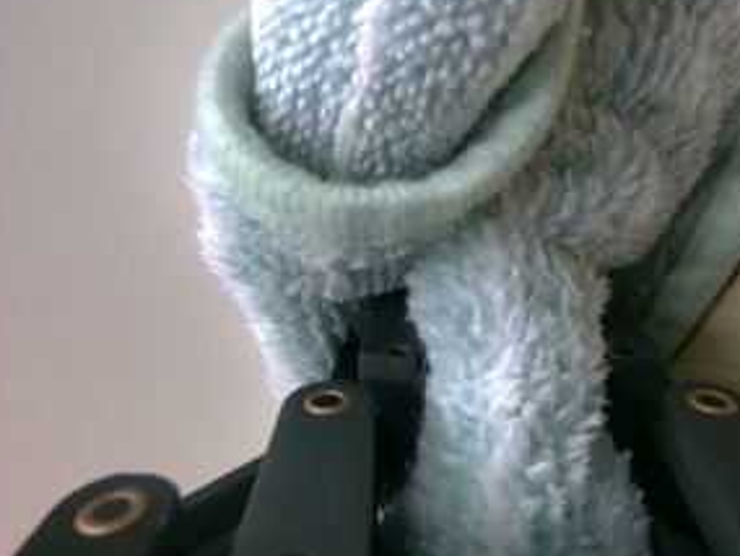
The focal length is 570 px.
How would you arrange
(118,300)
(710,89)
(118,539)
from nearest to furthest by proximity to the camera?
(118,539) < (710,89) < (118,300)

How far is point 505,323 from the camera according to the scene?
6.7 cm

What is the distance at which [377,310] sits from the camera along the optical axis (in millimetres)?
84

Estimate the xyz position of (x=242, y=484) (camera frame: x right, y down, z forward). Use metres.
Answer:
(-0.016, 0.026, 0.072)

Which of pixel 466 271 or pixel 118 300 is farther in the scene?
pixel 118 300

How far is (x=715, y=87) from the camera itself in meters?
0.078

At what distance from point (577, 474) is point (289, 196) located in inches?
1.83

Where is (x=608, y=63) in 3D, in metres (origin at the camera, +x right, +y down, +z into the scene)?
(0.034, -0.030, 0.076)

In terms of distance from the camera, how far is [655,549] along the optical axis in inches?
2.34

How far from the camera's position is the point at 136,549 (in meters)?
0.055

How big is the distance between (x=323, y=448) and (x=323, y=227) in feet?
0.086

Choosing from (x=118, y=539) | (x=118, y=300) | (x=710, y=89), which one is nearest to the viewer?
(x=118, y=539)

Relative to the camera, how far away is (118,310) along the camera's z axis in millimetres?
353

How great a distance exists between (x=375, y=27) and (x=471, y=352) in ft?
0.128

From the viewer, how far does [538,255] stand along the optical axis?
0.070 metres

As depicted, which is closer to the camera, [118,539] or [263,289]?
[118,539]

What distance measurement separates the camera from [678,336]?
10.5cm

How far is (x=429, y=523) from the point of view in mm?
64

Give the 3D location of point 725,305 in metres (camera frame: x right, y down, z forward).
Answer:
(0.068, 0.005, 0.100)

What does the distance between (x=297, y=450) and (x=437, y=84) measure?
0.045 meters

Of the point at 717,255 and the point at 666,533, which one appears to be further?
the point at 717,255

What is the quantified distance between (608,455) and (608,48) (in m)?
0.055
